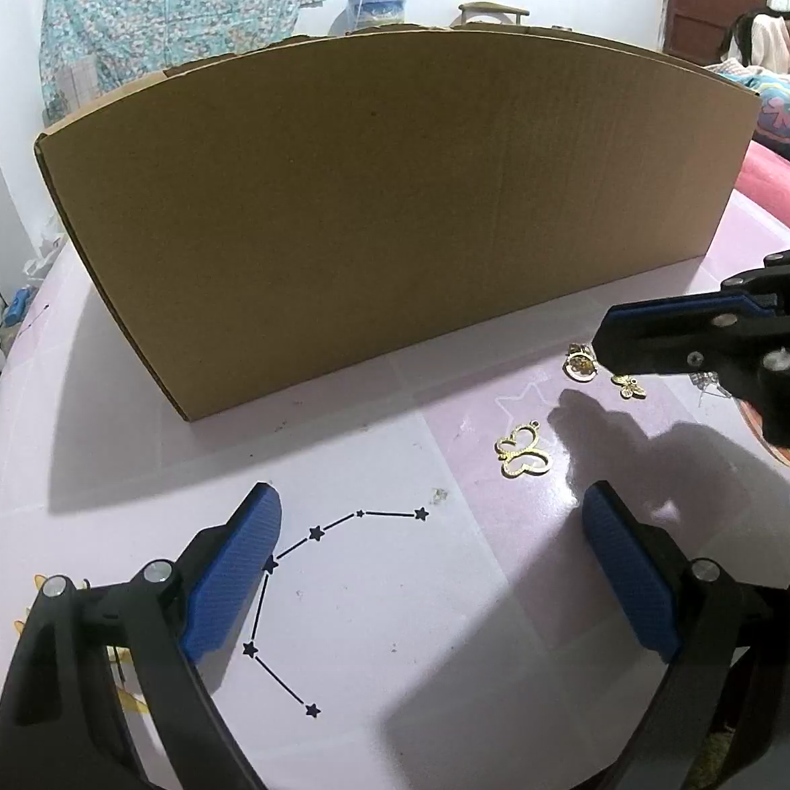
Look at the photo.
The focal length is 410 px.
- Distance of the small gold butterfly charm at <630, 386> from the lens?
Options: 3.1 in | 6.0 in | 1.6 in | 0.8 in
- 6.0 in
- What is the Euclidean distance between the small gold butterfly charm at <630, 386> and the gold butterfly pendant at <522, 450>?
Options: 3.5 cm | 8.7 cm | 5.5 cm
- 5.5 cm
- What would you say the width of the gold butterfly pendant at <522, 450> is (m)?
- 0.015 m.
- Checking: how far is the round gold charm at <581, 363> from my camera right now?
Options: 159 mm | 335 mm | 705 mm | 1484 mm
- 159 mm
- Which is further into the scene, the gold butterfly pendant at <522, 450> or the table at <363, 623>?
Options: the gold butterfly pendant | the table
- the gold butterfly pendant
